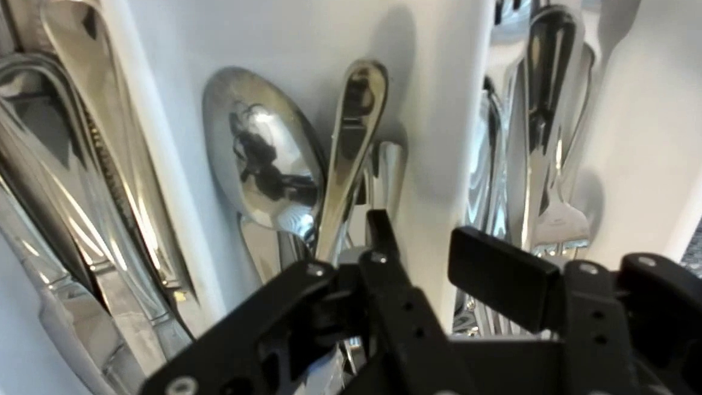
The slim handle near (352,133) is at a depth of 16 centimeters.
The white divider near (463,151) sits 15 centimeters from the camera.
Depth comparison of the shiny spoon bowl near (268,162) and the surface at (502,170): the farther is the surface at (502,170).
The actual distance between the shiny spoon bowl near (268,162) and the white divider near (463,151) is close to 7 centimeters.
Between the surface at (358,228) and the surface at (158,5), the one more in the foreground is the surface at (158,5).
